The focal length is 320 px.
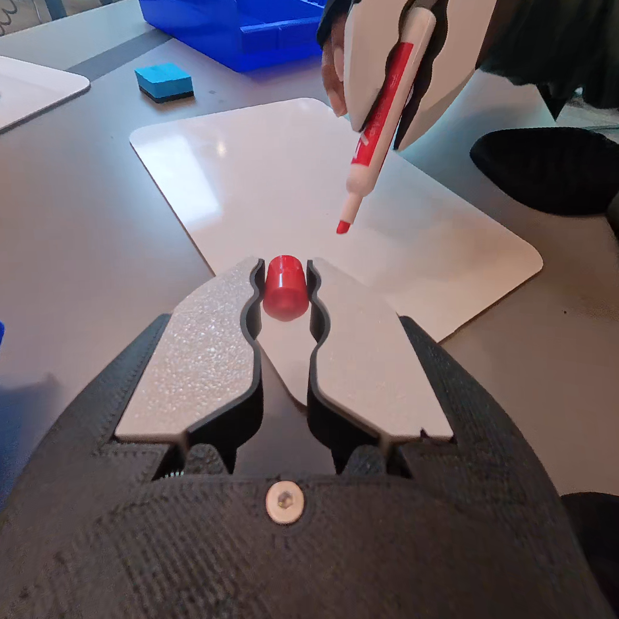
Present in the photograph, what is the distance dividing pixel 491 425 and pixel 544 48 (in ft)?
1.200

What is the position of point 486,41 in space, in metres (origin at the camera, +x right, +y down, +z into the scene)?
(0.092, -0.143, 0.165)

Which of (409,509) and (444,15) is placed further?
(444,15)

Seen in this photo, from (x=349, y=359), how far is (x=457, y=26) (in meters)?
0.188

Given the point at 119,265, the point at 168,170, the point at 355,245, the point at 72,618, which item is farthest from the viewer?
the point at 168,170

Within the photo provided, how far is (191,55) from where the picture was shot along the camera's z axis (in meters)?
0.421

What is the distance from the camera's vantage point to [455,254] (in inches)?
9.80

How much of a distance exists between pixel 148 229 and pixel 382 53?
0.183 metres

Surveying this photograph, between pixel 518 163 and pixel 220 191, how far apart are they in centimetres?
28.0

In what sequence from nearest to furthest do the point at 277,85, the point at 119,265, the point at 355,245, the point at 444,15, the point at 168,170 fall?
1. the point at 444,15
2. the point at 119,265
3. the point at 355,245
4. the point at 168,170
5. the point at 277,85

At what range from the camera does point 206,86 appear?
0.367 metres

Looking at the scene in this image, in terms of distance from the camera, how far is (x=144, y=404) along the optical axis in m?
0.068

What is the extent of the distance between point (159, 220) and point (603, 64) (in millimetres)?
411

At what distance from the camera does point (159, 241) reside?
217 mm

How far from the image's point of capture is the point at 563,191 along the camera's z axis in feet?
0.952

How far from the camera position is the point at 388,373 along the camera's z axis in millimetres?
80

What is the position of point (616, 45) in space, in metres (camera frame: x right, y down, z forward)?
(0.262, -0.229, 0.276)

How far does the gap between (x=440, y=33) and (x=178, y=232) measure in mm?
198

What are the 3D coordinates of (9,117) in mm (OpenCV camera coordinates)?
(-290, -186, 271)

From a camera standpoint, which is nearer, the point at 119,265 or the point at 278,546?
the point at 278,546

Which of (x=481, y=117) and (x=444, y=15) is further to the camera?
(x=481, y=117)

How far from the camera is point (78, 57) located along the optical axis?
372mm

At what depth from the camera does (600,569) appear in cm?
13.7
